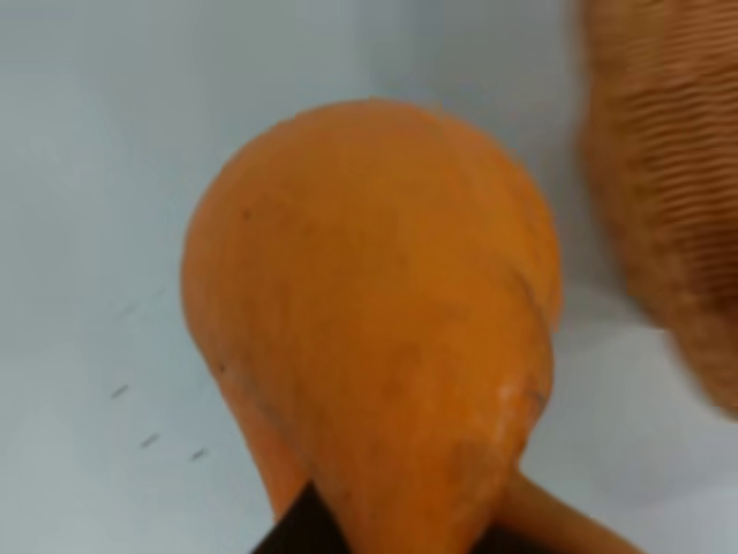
The depth of pixel (191, 494) is 31 cm.
Along the camera's viewing axis, pixel (415, 29) is 35 cm out.
Pixel (137, 432) sits 32 cm from the camera.
From where the picture was taken, pixel (572, 486) is about 33 cm away.
The picture puts pixel (134, 465) at a depth of 31 cm.
The camera depth at pixel (58, 162) is 33 cm.
